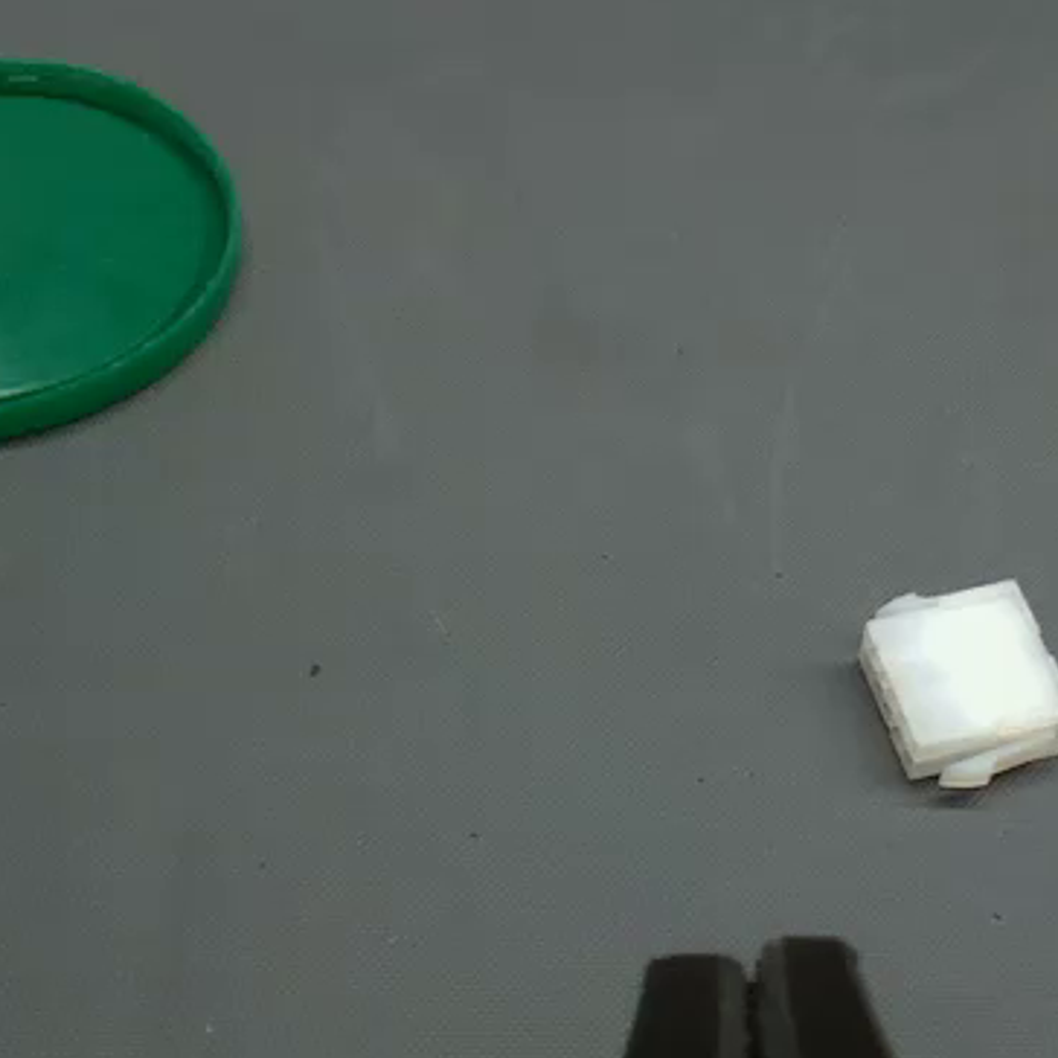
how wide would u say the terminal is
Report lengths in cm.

2.6 cm

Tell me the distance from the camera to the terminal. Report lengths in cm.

25.0 cm

